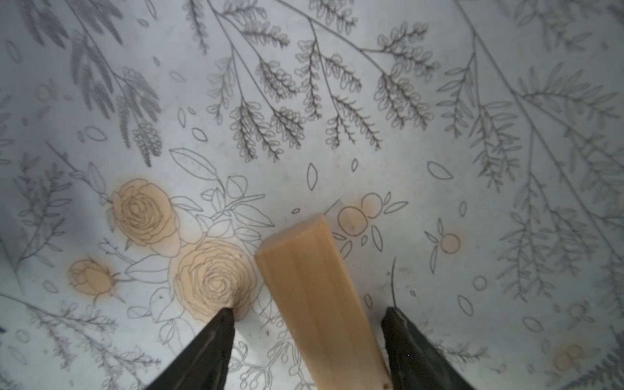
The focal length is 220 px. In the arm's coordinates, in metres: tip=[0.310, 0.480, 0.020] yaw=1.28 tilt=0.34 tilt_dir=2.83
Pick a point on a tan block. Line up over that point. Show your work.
Tan block: pixel (314, 286)
Going straight down, the gripper lands at: (310, 319)
Offset right in the image: about 0.002 m
Offset up in the image: about 0.020 m
Image right, in the arm's axes = (cos(yaw), sin(yaw)) = (cos(1.28), sin(1.28)) = (0.287, 0.958)
Image up, in the arm's axes = (-sin(yaw), cos(yaw)) = (-0.958, 0.287)
Move = offset right * image right + offset up * image up = 0.002 * (0.287, 0.958) + 0.020 * (-0.958, 0.287) = (-0.019, 0.008) m
New position = tip + move = (0.310, 0.480) + (-0.019, 0.008) = (0.291, 0.488) m
Length of the move = sqrt((-0.019)^2 + 0.008^2) = 0.021 m
Lined up to begin with (within 0.02 m)? 0.021 >= 0.02, so no
